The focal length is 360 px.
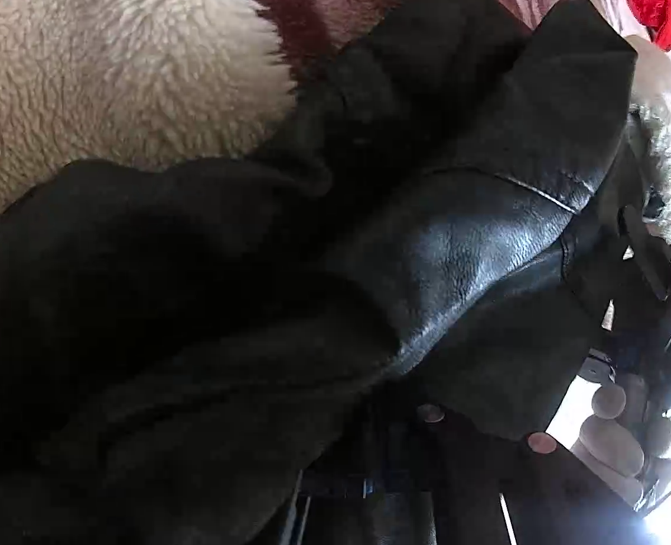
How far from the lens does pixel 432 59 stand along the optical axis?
11.0cm

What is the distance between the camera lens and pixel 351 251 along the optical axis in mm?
96

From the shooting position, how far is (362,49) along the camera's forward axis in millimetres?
101

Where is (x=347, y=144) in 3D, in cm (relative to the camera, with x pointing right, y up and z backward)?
(0.3, 3.8, -10.5)

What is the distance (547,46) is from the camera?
11.5 cm

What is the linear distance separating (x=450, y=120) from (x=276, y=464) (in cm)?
11.7

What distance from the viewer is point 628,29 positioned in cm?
36.7

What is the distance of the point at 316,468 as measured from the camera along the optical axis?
0.08 meters

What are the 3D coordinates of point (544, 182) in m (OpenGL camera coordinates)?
(0.068, 0.028, -0.103)

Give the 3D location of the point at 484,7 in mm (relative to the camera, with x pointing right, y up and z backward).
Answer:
(62, 110, -115)

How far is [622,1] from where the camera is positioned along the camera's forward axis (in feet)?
1.14

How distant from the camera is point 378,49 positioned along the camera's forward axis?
10.4cm

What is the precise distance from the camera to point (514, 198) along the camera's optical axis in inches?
3.96

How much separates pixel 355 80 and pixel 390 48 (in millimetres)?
19

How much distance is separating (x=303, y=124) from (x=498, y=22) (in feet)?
0.33

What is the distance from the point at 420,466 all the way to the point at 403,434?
1.0 centimetres
